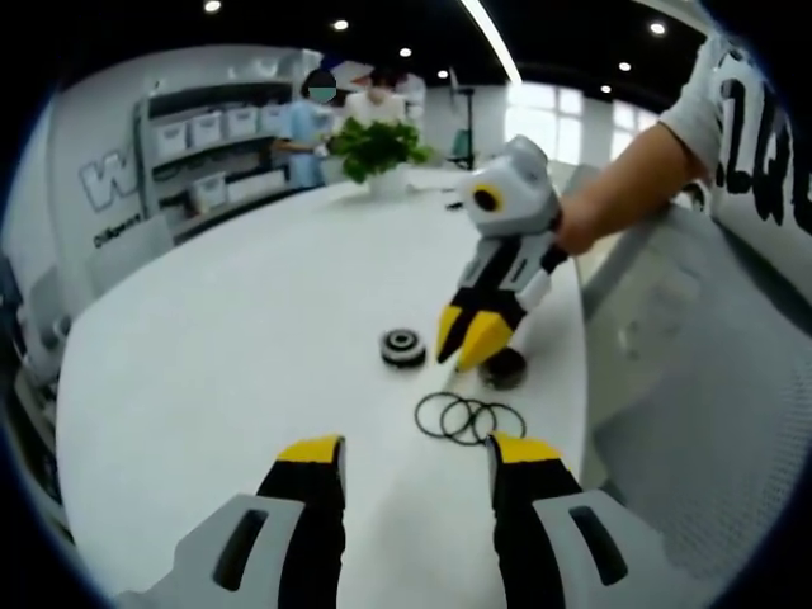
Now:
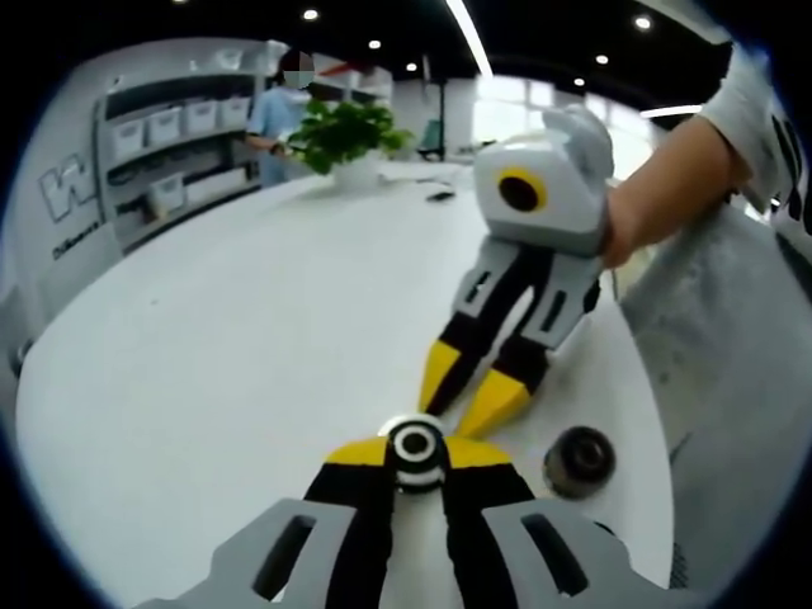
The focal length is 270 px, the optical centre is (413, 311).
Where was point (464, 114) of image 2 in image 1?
[495, 122]
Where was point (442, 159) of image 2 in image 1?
[470, 166]
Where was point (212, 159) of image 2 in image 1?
[252, 161]
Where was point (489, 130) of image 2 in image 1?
hidden
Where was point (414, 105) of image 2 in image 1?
[444, 115]
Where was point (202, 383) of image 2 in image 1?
[274, 321]
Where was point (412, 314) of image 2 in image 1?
[416, 286]
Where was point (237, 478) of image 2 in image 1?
[296, 365]
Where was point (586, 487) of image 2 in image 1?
[500, 378]
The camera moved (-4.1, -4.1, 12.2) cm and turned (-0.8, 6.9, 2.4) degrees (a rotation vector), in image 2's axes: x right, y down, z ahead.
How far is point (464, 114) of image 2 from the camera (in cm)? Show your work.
In image 1: (495, 122)
Lens distortion: too large to triangulate
Estimated depth: about 376.4 cm
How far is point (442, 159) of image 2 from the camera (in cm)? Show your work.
In image 1: (470, 166)
Lens distortion: too large to triangulate
Estimated depth: about 185.1 cm
